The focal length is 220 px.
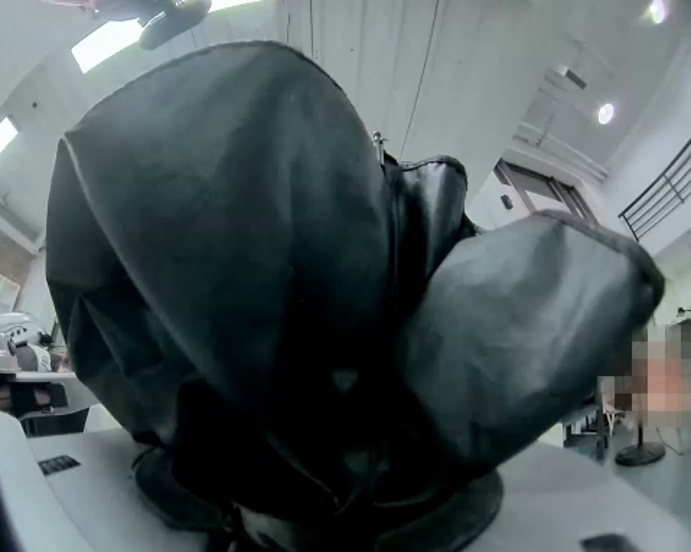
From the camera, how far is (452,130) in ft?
5.19

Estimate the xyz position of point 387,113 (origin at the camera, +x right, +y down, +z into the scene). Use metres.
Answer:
(0.349, -1.246, 1.487)

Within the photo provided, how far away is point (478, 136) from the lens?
4.962 feet

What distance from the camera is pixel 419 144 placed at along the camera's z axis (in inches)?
67.99

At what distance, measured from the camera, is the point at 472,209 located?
2.28 metres

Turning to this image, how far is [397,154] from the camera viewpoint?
182.3cm

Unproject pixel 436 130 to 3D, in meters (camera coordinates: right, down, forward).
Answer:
(0.768, -1.195, 1.601)

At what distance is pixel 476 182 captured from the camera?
5.816 feet

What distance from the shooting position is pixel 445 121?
1.52 metres

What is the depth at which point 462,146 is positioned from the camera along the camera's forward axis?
1685 mm

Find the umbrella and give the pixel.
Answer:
[282, 290]
